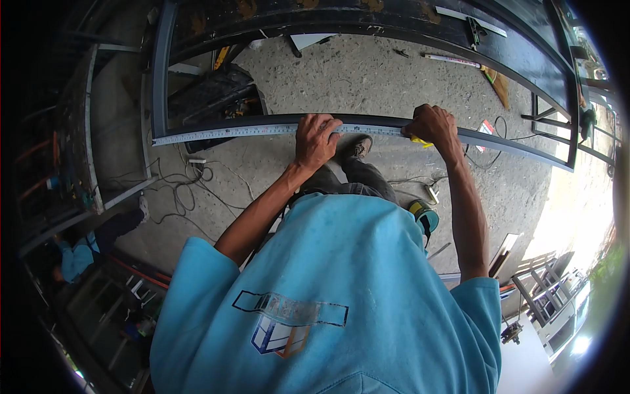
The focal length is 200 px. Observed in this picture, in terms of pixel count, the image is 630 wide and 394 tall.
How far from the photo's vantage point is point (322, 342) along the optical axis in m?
0.142

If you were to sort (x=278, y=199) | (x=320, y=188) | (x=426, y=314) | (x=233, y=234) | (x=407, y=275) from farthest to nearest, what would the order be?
(x=320, y=188) → (x=278, y=199) → (x=233, y=234) → (x=407, y=275) → (x=426, y=314)

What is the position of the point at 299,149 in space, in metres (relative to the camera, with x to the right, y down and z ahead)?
(-0.045, -0.092, 0.407)

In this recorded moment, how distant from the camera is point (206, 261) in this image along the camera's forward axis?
23.3cm

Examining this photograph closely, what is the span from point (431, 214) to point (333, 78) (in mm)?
1018

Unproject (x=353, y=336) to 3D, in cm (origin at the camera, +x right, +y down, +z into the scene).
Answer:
(3.0, 13.2, 15.1)

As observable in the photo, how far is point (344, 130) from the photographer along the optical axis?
1.362ft

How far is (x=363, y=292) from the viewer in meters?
0.194

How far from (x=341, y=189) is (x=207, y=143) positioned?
107.4 centimetres

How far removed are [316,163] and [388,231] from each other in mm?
196

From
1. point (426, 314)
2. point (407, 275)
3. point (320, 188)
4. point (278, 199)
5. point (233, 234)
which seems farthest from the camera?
point (320, 188)

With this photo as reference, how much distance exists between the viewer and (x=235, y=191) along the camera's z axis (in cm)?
135.6

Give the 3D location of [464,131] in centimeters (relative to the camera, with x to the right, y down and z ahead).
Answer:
(99.5, -43.1, 109.2)

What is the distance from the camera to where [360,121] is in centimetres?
40.0

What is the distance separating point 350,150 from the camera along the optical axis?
115.1 centimetres

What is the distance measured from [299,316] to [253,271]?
0.090 metres

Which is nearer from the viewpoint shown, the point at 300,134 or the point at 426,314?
the point at 426,314

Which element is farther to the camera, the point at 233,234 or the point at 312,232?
the point at 233,234

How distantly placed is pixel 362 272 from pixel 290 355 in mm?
125

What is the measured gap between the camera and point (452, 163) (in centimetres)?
28.4

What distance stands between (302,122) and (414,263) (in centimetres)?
33.0

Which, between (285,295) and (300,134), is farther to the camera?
(300,134)

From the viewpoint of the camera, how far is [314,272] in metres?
0.221
